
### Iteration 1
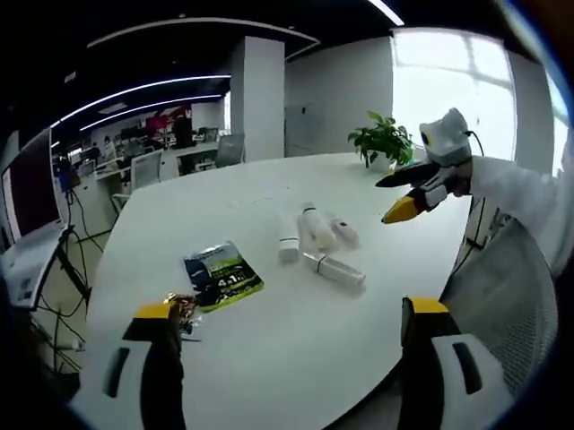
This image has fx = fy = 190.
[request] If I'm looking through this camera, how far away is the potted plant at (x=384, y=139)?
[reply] About 35.0 inches
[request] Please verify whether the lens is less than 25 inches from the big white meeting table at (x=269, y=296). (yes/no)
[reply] Yes
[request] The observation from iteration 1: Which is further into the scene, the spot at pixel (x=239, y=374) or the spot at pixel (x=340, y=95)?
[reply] The spot at pixel (x=340, y=95)
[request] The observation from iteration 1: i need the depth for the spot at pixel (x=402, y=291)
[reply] About 10.7 inches

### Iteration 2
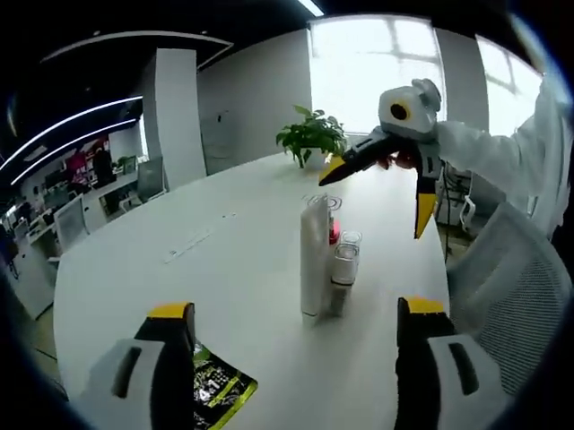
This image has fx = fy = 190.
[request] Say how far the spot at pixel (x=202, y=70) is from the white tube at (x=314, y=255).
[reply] About 161.7 inches
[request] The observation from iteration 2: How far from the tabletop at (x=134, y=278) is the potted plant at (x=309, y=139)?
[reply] About 36.2 inches
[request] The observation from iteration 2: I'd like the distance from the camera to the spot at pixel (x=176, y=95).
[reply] About 76.0 inches
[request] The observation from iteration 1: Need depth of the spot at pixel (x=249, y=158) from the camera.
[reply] About 114.0 inches
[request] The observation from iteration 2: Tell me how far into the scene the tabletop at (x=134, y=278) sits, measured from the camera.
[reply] About 12.2 inches
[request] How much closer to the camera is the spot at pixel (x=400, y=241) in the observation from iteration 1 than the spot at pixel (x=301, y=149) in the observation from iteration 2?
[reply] 21.0 inches
